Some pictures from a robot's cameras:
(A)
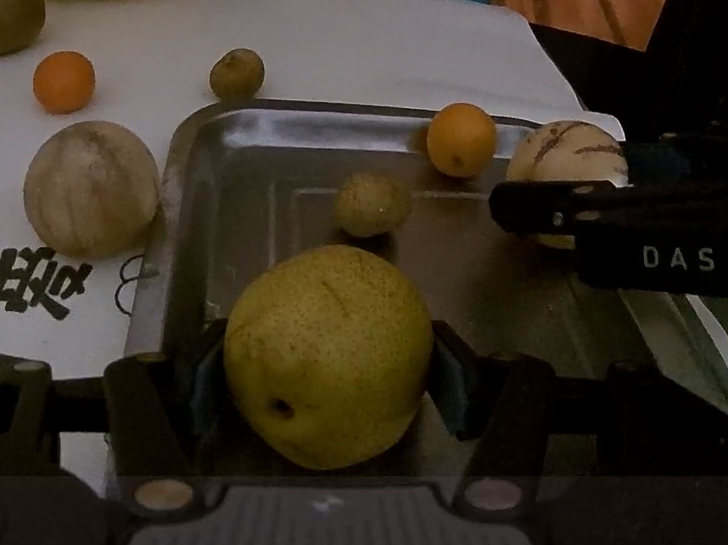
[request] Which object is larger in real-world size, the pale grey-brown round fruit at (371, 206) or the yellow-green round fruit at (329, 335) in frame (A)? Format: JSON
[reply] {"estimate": "yellow-green round fruit"}
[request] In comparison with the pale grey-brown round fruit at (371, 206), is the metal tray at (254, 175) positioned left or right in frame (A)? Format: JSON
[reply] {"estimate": "left"}
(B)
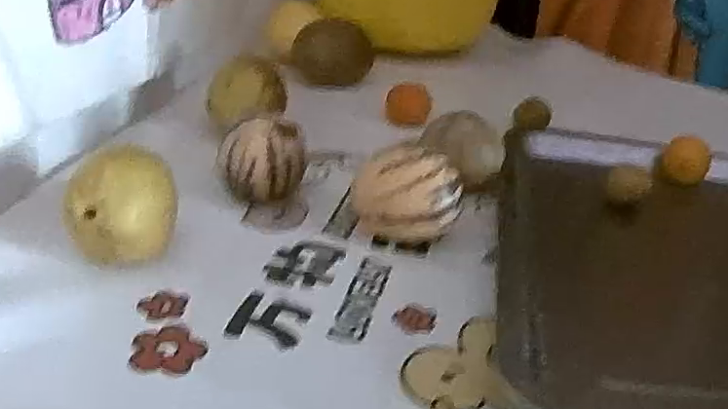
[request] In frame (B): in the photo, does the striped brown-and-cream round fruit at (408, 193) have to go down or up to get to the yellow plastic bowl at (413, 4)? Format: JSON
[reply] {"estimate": "up"}
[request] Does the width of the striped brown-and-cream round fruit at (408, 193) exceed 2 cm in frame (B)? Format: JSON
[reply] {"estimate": true}
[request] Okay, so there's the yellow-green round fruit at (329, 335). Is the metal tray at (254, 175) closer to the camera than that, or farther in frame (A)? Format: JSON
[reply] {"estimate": "farther"}
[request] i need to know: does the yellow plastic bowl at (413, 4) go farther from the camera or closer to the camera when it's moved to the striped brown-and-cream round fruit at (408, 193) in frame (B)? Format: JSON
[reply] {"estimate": "closer"}
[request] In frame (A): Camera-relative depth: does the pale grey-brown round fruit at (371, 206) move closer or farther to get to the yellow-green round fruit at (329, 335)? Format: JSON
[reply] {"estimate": "closer"}
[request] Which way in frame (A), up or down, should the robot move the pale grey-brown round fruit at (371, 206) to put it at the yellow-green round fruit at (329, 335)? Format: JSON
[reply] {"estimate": "down"}
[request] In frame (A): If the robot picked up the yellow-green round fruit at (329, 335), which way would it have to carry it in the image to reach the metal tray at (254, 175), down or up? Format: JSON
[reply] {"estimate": "up"}
